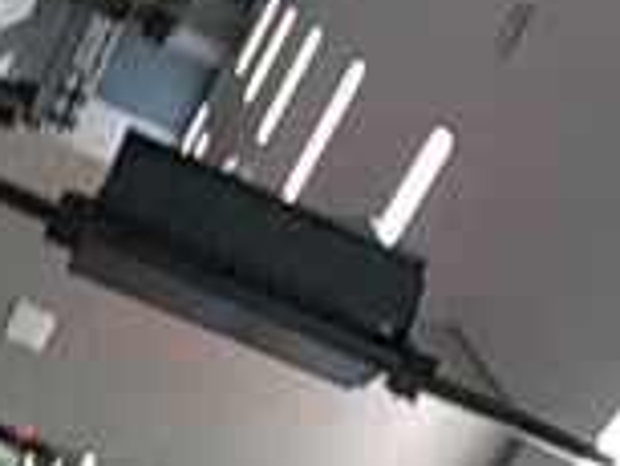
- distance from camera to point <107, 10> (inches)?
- about 346.2 inches
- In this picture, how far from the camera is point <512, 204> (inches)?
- about 136.2 inches
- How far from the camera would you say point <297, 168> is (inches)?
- about 258.2 inches
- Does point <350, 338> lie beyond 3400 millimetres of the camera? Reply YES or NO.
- NO
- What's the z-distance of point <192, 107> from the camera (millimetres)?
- about 9479 millimetres
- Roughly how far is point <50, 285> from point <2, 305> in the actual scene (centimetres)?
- about 15.5 centimetres
